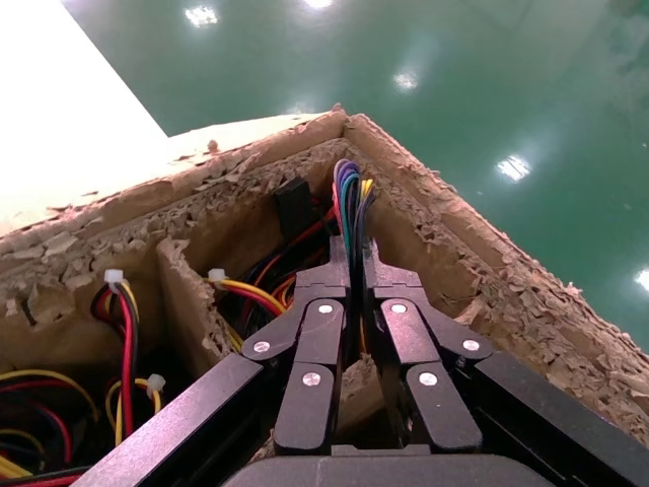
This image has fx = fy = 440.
I need to know: is the point at 239,229 nearer the camera than the point at 135,257 is? (Y/N)
N

Along the viewing direction, how far away is the point at 46,342?
Seen from the camera, the point at 46,342 lies at a depth of 160 millimeters.

Camera-to-point at 162,284 range?
The point at 162,284 lies at roughly 180 millimeters from the camera.

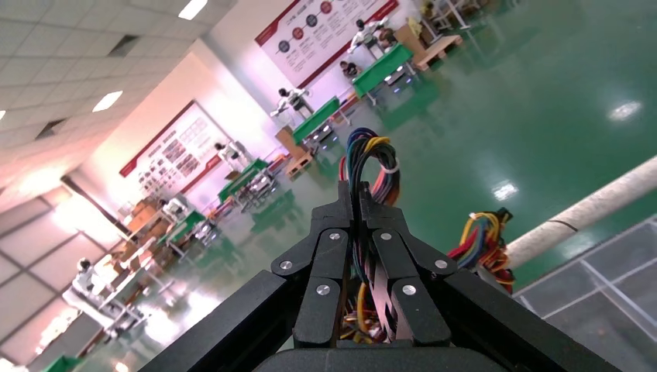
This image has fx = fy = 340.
I need to know: is the point at 364,41 nearer the camera than the point at 590,206 is? (Y/N)
N

Along the viewing direction, how far away is the point at 520,239?
Seen from the camera, the point at 520,239 lies at a depth of 404 millimeters.

Camera-to-point at 522,246 range?
The point at 522,246 lies at roughly 398 millimeters from the camera.

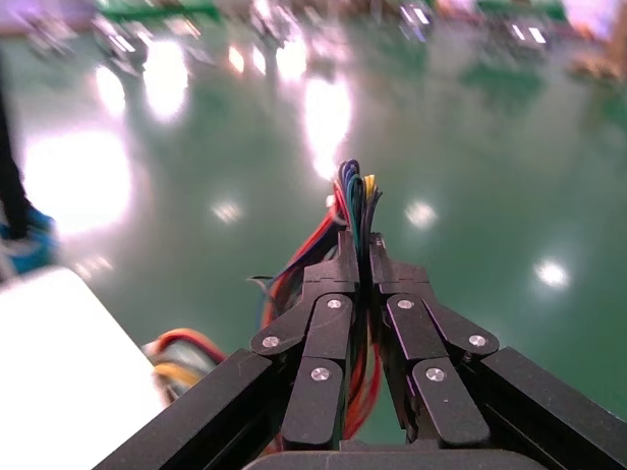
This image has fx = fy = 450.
Along the viewing direction, how far away is the point at 90,350?
Seen from the camera, the point at 90,350 lies at a depth of 768 millimeters.

Camera-to-point at 86,377 range?
The point at 86,377 lies at roughly 721 millimeters from the camera.

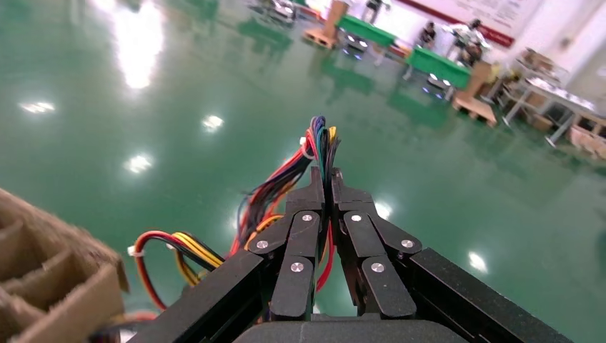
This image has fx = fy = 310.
Along the viewing direction, how far away is the point at 182,222?
Seen from the camera, the point at 182,222 lies at a depth of 1803 millimeters.

Camera-to-point at 164,197 range?
The point at 164,197 lies at roughly 1903 millimeters from the camera.

